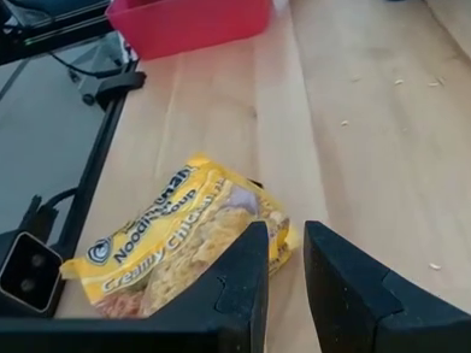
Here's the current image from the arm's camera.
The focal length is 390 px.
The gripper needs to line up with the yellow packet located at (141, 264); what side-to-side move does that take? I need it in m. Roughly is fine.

Left: 0.08m.

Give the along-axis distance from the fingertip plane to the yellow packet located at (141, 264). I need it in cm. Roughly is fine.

10cm.

